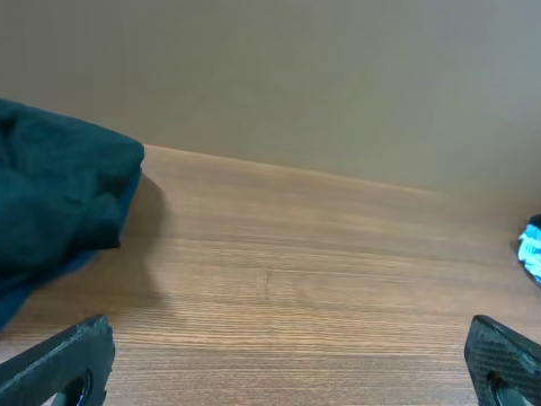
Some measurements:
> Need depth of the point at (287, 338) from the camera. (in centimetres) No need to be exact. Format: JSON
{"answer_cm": 32}
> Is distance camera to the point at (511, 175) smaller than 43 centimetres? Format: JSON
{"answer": false}
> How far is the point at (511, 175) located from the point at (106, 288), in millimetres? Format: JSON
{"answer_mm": 738}
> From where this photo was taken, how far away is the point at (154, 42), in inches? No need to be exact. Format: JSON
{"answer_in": 21}
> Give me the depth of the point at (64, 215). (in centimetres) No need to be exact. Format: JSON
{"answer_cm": 26}
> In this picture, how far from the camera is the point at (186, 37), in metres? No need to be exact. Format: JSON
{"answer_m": 0.53}
